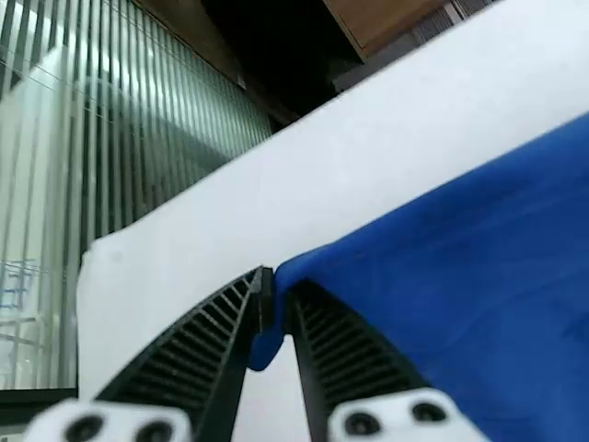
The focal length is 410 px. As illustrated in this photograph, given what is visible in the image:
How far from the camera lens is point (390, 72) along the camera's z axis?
1.283 feet

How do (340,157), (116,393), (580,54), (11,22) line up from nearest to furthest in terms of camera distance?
(116,393), (580,54), (340,157), (11,22)

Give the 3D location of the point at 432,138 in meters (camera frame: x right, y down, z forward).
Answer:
(0.115, -0.070, 0.347)

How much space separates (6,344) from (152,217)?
0.731ft

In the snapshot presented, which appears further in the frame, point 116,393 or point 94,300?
point 94,300

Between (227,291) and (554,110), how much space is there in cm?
29.2

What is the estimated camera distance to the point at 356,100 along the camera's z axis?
403mm

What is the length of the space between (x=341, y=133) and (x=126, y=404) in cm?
35.4

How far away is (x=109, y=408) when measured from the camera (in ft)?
0.24

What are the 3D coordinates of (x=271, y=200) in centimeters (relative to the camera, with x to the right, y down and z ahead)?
(-2.4, -2.3, 42.7)

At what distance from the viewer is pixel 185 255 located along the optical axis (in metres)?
0.47

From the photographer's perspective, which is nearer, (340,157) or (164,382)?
(164,382)

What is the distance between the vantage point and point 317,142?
41.5cm

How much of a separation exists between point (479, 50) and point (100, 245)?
0.51 m

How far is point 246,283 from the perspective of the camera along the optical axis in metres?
0.12

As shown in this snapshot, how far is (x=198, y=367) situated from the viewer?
0.296 feet

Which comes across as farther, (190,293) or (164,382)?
(190,293)

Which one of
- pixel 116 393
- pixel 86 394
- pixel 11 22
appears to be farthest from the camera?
pixel 11 22

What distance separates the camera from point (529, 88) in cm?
31.5

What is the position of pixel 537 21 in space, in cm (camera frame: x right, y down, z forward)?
(19.1, -15.7, 32.6)

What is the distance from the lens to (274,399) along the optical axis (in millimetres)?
358

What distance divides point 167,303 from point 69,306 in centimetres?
19.5

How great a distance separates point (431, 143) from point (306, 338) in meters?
0.29
